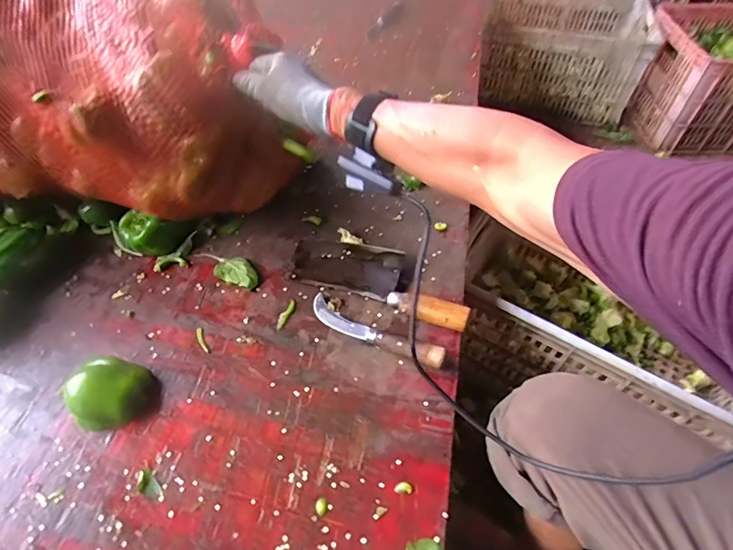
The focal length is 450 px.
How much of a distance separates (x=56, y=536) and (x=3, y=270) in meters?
0.33

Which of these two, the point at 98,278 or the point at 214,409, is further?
the point at 98,278

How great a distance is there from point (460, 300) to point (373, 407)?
0.18 metres

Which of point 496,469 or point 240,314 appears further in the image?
point 240,314

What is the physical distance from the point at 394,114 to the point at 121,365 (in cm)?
39.5

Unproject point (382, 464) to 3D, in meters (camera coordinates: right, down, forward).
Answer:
(0.016, 0.194, 0.458)

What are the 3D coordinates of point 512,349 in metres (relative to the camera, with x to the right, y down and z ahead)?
(0.234, 0.119, 0.716)

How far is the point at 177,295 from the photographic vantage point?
1.923 ft

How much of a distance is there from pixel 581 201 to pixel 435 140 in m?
0.15

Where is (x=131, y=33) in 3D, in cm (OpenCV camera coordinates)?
(-23.8, -24.5, 45.5)

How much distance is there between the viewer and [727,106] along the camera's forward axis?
1154 millimetres

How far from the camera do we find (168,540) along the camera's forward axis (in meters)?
0.42

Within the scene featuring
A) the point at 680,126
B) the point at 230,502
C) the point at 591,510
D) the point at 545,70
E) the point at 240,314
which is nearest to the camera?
the point at 591,510

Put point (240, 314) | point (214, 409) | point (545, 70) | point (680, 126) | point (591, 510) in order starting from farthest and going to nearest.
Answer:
point (545, 70), point (680, 126), point (240, 314), point (214, 409), point (591, 510)

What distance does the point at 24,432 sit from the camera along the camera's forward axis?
1.571 ft

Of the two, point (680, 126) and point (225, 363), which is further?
point (680, 126)

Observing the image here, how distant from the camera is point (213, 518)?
42.8cm

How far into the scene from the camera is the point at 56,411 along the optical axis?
494mm

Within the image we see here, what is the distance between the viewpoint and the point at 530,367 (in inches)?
28.28

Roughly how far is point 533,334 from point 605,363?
3.90 inches

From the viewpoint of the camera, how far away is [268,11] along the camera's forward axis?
134.1 cm

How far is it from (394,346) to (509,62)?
113.7 cm

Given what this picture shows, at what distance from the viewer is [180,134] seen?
47.9 centimetres
